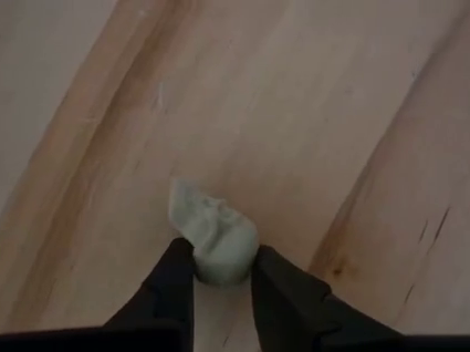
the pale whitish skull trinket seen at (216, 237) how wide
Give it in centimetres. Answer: 1.7 centimetres.
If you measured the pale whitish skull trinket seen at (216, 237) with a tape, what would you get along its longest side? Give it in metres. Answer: 0.033 metres.
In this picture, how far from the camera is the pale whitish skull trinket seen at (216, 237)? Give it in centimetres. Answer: 9.7 centimetres.
